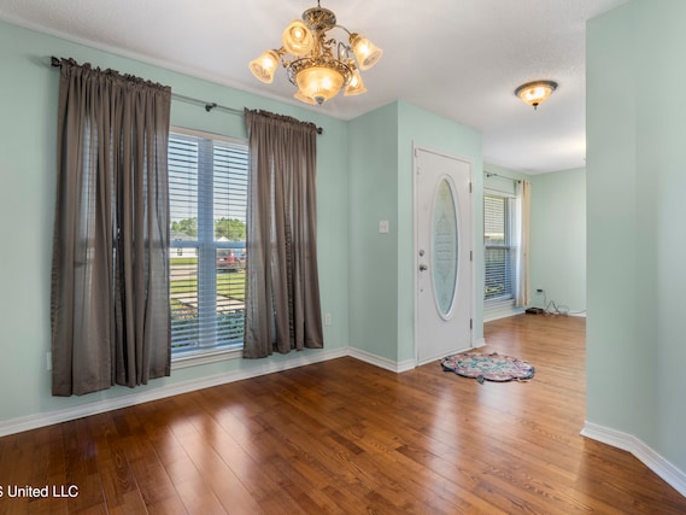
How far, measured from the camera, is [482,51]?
99.9 inches

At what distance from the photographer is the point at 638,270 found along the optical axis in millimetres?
1899

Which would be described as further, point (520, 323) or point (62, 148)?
point (520, 323)

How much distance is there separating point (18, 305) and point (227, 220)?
1.49m

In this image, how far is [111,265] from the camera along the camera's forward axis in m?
2.55

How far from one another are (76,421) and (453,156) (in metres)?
4.12

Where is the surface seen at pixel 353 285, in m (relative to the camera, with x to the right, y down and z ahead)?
(0.13, 0.31, 3.93)

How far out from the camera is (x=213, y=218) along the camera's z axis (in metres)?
3.12

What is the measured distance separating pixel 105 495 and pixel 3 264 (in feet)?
5.29

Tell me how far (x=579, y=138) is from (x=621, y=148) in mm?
3033

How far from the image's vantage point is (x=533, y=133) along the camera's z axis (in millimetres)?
4347

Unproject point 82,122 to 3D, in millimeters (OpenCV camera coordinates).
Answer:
(-1771, -922, 2474)

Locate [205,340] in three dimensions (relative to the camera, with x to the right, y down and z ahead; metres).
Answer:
(-1.19, 0.73, 3.12)

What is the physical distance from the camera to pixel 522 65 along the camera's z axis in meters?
2.72

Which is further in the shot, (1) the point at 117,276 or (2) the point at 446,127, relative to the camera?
(2) the point at 446,127

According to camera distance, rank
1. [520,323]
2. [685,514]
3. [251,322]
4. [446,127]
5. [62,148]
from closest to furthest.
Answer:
[685,514] → [62,148] → [251,322] → [446,127] → [520,323]

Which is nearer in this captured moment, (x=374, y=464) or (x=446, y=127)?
(x=374, y=464)

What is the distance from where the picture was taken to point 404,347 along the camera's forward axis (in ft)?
11.4

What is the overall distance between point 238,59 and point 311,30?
1278 millimetres

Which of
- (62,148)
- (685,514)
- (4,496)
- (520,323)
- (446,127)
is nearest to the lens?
(685,514)

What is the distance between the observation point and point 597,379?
2081 millimetres

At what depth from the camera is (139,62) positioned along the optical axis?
2780 mm

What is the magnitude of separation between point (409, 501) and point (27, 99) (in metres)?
3.32
